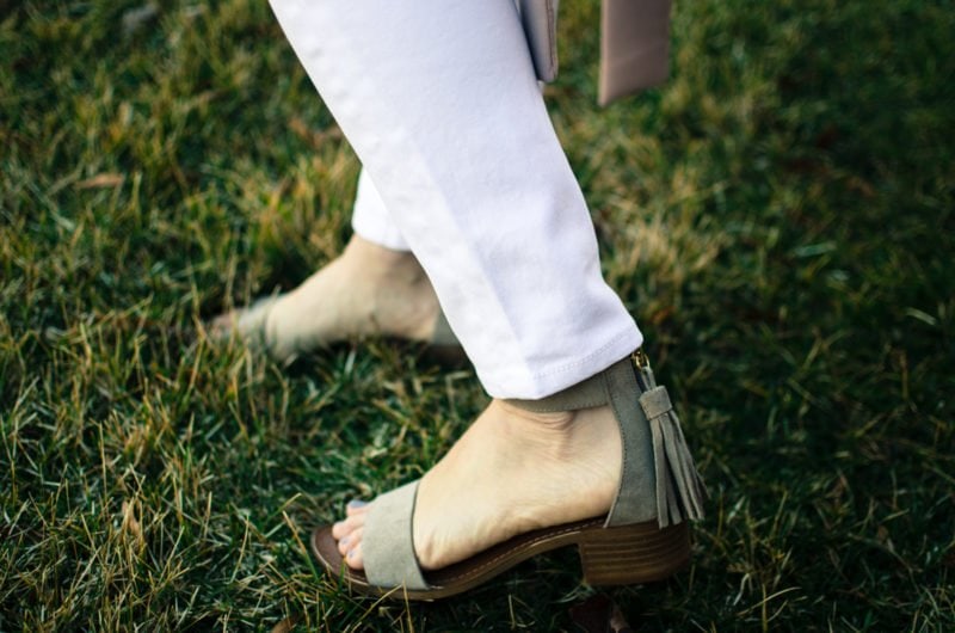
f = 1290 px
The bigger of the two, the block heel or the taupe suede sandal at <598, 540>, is the taupe suede sandal.
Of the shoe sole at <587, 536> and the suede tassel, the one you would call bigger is the shoe sole.
